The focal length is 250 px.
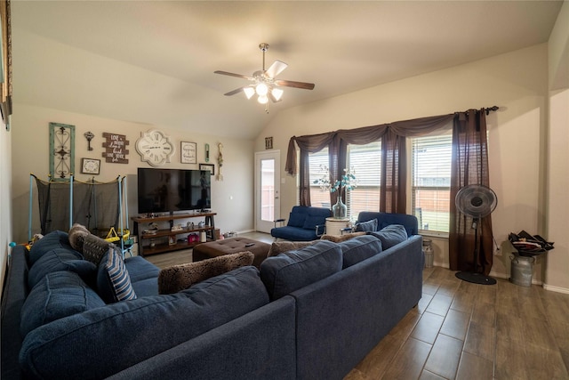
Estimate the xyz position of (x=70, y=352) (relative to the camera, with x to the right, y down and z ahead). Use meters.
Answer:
(-0.60, 0.46, 0.70)

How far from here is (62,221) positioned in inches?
146

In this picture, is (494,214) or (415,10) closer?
(415,10)

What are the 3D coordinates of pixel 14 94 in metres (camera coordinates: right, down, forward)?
(-3.80, -1.34, 3.53)

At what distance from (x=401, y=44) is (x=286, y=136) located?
3136mm

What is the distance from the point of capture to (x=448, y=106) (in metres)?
3.79

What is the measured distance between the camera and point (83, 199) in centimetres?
384

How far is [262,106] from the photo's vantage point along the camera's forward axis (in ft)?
18.3

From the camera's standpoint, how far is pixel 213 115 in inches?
209

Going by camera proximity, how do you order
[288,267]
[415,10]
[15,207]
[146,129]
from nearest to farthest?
[288,267] < [415,10] < [15,207] < [146,129]

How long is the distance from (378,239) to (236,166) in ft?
15.5

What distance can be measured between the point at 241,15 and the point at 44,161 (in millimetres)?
3711

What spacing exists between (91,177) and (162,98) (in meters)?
1.80

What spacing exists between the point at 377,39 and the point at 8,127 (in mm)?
4138

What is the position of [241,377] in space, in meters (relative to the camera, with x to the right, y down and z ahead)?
(-0.17, 0.74, 0.98)

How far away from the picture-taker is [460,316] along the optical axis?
2.40 m

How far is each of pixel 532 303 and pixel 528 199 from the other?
4.35ft

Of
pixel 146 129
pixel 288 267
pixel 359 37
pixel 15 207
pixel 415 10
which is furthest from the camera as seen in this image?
pixel 146 129

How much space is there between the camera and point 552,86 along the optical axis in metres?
2.92

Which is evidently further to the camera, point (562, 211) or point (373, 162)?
point (373, 162)

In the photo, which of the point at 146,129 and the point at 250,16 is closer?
the point at 250,16

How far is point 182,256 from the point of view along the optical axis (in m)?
4.40

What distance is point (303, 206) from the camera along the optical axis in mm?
5266
